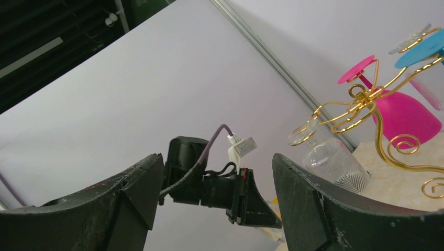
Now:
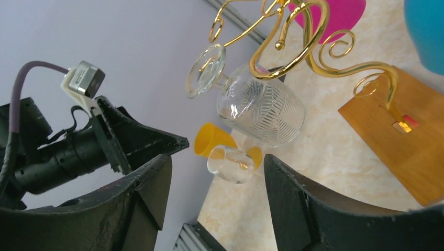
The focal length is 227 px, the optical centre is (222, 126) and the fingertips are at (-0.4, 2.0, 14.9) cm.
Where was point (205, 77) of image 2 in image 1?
[300, 135]
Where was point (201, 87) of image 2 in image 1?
[297, 138]
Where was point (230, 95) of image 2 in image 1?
[313, 150]
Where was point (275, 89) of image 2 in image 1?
[345, 157]
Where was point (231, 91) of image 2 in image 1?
[315, 149]
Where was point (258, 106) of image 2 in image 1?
[330, 164]
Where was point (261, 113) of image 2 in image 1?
[332, 168]
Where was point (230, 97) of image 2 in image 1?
[313, 152]
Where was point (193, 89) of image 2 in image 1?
[291, 139]
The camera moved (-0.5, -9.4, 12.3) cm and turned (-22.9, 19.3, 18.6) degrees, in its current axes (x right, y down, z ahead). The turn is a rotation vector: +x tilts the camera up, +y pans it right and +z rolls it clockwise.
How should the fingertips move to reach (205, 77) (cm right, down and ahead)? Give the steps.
Match in image 1: (300, 135)
Lens distortion: small
With the camera's turn undone = (300, 135) rotated by (22.9, -19.3, -18.6) degrees = (207, 29)
Shift in y = 29 − 77 = -48 px
Pixels from centre = 29 − 126 = -97 px
Depth = (focal length × move down − pixels from centre × move ahead) ÷ shift = (227 × (-9.4) − (-97) × 12.3) ÷ (-48) = (-2133.8 − (-1193.1)) ÷ (-48) = -940.7 ÷ (-48) = 19.6 cm
Right of the camera = (x − centre x) × depth ÷ focal length = (205 − 222) × 19.6 ÷ 227 = -1.5 cm
Down from the camera = (y − centre y) × depth ÷ focal length = (77 − 126) × 19.6 ÷ 227 = -4.2 cm
Offset = (right, down, depth) − fingertips = (-1.5, -4.2, 19.6) − (-0.4, 2.0, 14.9) = (-1.1, -6.2, 4.7) cm
Between the fingers? no
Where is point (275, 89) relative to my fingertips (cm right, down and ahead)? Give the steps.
Match in image 1: (345, 157)
Lens distortion: small
With the camera's turn undone = (345, 157) rotated by (22.9, -19.3, -18.6) degrees = (252, 40)
Shift in y = 40 − 89 = -49 px
Pixels from centre = 40 − 126 = -86 px
Depth = (focal length × move down − pixels from centre × move ahead) ÷ shift = (227 × (-9.4) − (-86) × 12.3) ÷ (-49) = (-2133.8 − (-1057.8)) ÷ (-49) = -1076 ÷ (-49) = 22.0 cm
Right of the camera = (x − centre x) × depth ÷ focal length = (275 − 222) × 22.0 ÷ 227 = 5.1 cm
Down from the camera = (y − centre y) × depth ÷ focal length = (89 − 126) × 22.0 ÷ 227 = -3.6 cm
Offset = (right, down, depth) − fingertips = (5.1, -3.6, 22.0) − (-0.4, 2.0, 14.9) = (5.5, -5.6, 7.1) cm
Between the fingers? no
